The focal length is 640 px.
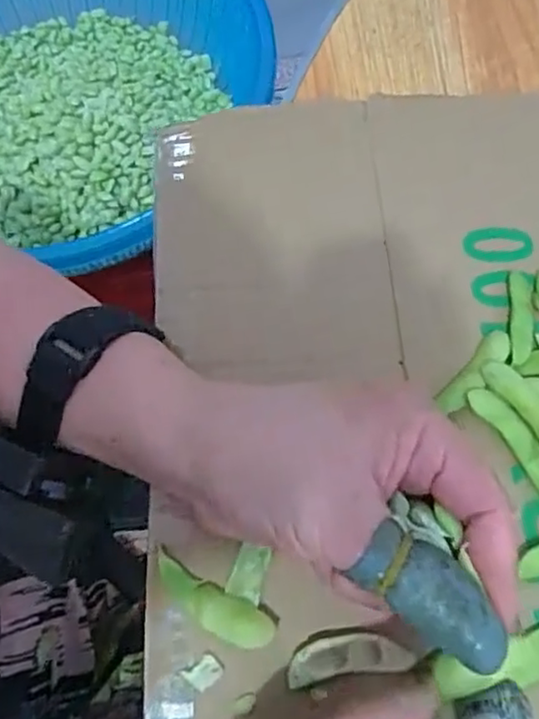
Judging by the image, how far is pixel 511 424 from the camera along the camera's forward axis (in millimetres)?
285

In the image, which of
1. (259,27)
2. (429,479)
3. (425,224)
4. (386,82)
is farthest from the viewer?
(259,27)

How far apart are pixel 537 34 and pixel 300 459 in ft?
1.021

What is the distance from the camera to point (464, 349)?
0.995 feet

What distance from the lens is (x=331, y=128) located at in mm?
326

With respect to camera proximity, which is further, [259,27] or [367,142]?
[259,27]

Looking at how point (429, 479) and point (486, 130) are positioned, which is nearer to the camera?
point (429, 479)

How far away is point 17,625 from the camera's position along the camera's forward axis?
0.380m

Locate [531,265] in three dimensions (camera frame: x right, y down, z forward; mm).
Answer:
(130, -50, 315)

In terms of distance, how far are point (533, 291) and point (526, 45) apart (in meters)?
0.166

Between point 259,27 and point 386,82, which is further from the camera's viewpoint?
point 259,27

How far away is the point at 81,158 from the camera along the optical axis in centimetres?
53.7

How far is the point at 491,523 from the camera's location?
0.224 meters

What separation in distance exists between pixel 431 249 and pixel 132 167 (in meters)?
0.331

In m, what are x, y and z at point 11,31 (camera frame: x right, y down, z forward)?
(-0.282, -0.361, 0.643)

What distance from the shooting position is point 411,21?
362 millimetres

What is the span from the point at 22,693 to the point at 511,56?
448 millimetres

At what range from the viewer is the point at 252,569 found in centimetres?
27.7

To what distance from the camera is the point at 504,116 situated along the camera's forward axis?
13.19 inches

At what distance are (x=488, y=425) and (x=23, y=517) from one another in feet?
0.888

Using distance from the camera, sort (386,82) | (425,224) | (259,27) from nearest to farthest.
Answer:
(425,224), (386,82), (259,27)

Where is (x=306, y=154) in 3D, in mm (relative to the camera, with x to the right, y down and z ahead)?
(20, -109, 320)

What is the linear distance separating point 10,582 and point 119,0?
0.571 meters
